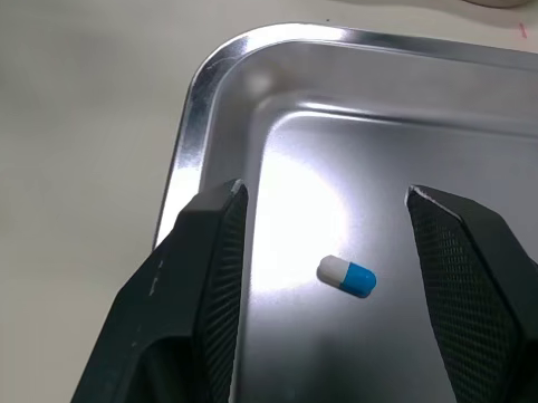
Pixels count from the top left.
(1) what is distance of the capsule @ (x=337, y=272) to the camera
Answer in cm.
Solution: 16.4
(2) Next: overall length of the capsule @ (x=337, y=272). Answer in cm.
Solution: 2.1
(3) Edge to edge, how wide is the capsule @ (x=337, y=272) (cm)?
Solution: 1.0
